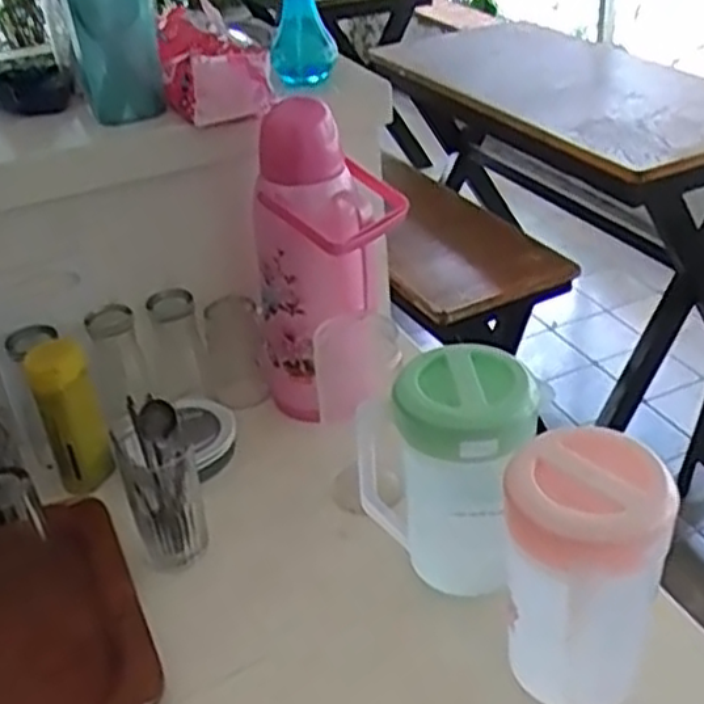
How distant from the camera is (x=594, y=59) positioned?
8.946 ft

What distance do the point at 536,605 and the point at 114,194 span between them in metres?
0.613

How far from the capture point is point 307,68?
1.090 metres

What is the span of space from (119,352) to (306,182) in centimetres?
29.1

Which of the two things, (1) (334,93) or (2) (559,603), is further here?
(1) (334,93)

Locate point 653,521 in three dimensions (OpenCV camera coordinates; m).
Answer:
(0.218, 0.122, 0.643)

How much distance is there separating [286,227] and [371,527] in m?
0.339

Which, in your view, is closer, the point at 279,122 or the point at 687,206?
the point at 279,122

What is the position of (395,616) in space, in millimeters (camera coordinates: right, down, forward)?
(41, 252, 856)

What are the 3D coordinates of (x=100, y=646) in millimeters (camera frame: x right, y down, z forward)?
(-230, 269, 827)

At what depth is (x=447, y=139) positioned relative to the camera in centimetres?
285.1

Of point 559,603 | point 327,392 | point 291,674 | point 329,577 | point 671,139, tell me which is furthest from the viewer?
point 671,139

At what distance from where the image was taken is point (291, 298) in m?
1.015

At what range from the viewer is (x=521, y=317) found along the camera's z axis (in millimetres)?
1951

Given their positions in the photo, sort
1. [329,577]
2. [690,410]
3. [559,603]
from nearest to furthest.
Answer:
[559,603] < [329,577] < [690,410]

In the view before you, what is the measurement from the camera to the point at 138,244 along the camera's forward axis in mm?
1035

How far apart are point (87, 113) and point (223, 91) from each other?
6.59 inches

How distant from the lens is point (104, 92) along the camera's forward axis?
39.62 inches

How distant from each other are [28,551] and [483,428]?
517 millimetres

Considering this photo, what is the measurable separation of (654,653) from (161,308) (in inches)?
25.36

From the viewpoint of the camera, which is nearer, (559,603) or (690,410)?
(559,603)

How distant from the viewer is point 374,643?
2.736ft

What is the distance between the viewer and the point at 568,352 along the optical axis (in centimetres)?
256.2
